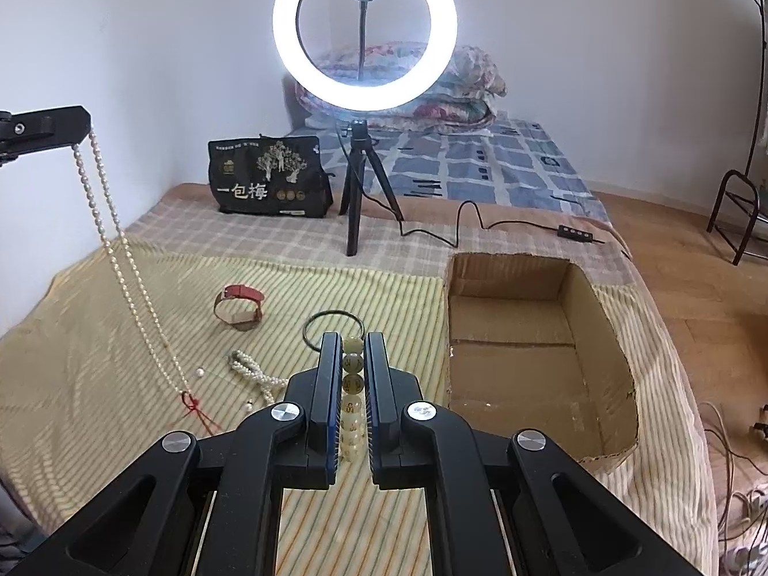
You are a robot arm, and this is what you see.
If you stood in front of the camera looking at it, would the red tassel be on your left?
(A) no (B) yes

A

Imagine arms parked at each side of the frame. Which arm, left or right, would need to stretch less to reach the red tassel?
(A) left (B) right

A

